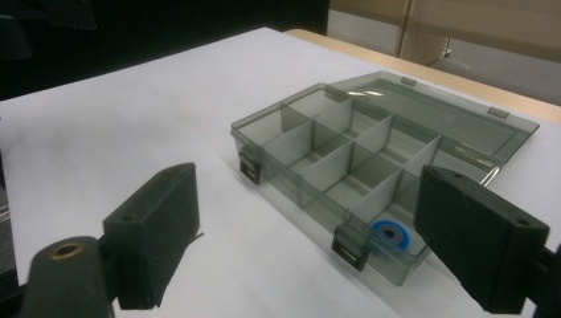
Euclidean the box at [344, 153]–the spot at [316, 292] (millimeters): 115
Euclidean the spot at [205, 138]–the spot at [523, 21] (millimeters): 1398
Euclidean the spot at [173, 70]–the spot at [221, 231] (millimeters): 349
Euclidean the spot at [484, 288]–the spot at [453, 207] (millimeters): 21
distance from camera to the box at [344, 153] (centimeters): 25.1
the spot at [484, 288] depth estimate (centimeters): 7.0
